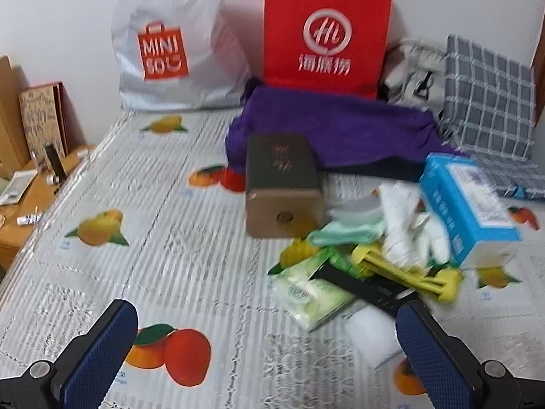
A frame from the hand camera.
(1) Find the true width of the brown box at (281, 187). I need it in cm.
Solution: 7.6 cm.
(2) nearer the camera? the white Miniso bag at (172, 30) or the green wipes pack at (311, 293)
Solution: The green wipes pack.
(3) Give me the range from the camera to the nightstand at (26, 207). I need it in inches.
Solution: 23.1 in.
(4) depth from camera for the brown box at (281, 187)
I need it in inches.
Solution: 12.2 in.
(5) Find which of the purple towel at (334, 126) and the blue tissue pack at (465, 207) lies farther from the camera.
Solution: The purple towel.
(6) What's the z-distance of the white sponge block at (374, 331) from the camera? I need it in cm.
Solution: 23.8 cm.
